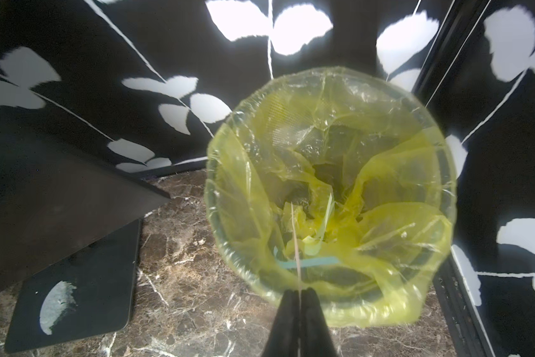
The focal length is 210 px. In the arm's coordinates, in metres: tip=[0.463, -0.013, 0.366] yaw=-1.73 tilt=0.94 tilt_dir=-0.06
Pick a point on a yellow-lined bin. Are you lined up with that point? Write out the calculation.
Yellow-lined bin: at (331, 165)
Spot straight below the gripper: (319, 292)
Offset right in the image ≈ 0.030 m
Offset up in the image ≈ 0.182 m
Image right, in the arm's axes = (cos(yaw), sin(yaw)) = (cos(-1.73), sin(-1.73)) = (-0.159, -0.987)
Image up, in the arm's axes = (-sin(yaw), cos(yaw)) = (0.987, -0.159)
Move = offset right × image right + offset up × image up = 0.030 × (-0.159, -0.987) + 0.182 × (0.987, -0.159) = (0.175, -0.059) m
Target = tip + move = (0.463, -0.013) + (0.175, -0.059) = (0.638, -0.072) m
Length of the move = √(0.175² + (-0.059)²) = 0.185 m
Lined up (within 0.02 m)? 0.185 ≥ 0.02, so no
